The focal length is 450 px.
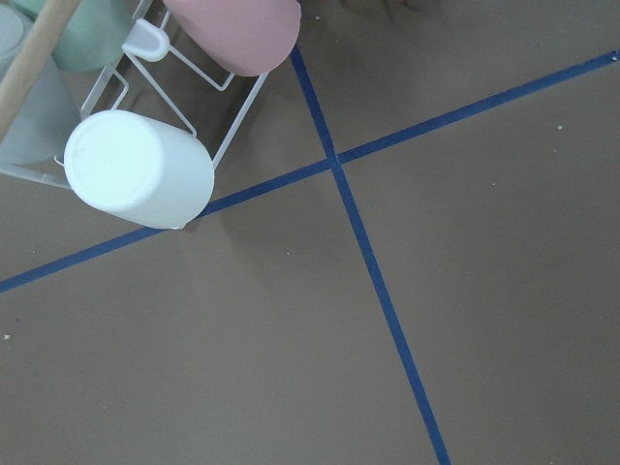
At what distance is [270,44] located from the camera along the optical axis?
31.5 centimetres

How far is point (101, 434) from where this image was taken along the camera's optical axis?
0.41 metres

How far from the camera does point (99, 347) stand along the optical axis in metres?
0.41

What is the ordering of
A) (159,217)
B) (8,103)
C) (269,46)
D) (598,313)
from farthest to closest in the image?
(598,313)
(269,46)
(159,217)
(8,103)

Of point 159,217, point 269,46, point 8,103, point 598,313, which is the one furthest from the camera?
point 598,313

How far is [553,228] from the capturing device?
15.51 inches

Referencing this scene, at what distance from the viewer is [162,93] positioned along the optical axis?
0.31m

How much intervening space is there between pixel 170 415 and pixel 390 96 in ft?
1.15

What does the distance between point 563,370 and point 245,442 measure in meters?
0.29

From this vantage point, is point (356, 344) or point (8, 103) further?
point (356, 344)

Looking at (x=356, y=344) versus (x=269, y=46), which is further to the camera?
(x=356, y=344)

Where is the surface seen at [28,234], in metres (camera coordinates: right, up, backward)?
(-0.259, 0.000, -0.413)

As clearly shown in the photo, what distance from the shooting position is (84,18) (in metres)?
0.29

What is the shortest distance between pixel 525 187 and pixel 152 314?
0.35 m

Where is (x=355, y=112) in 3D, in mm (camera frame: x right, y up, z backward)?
(40, 109, -401)

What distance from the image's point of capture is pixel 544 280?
39.4 centimetres

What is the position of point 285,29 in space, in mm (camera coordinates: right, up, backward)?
(-17, 145, -317)

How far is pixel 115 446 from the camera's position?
41.0 cm

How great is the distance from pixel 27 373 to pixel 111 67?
289 mm

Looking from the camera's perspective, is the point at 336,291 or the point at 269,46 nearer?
the point at 269,46

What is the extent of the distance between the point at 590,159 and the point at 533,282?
4.68 inches

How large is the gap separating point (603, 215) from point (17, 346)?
539 mm

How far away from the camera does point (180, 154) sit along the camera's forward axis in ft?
0.89
